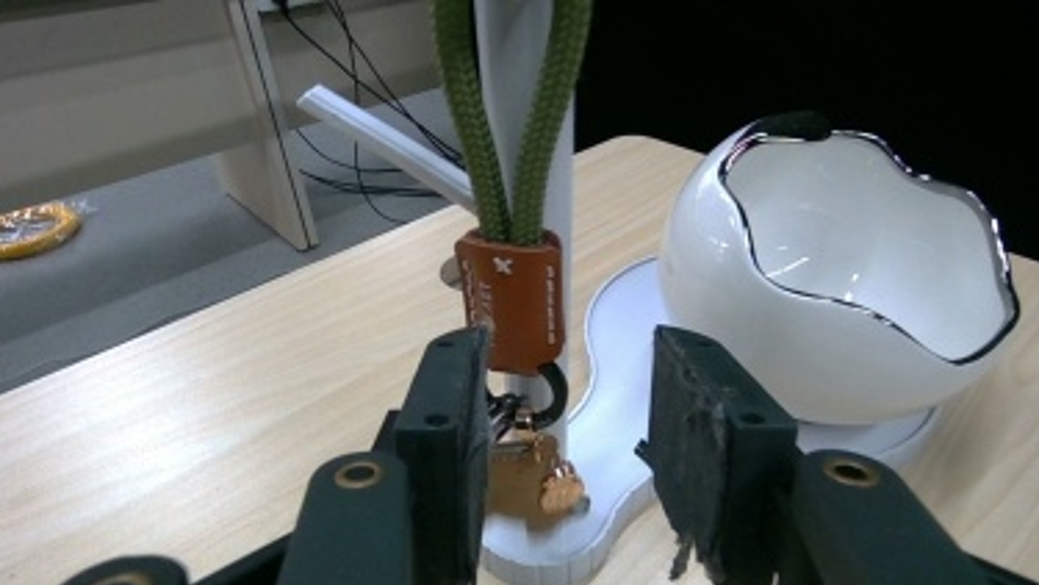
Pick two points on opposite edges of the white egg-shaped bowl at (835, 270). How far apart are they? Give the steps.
Physical size: about 12.3 cm
Edge pixels: (686, 188), (991, 368)
Apparent size = sqrt((991 - 686)^2 + (368 - 188)^2) = 354 px
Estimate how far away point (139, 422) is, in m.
0.285
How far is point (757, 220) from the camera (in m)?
0.273
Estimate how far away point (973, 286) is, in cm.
23.8
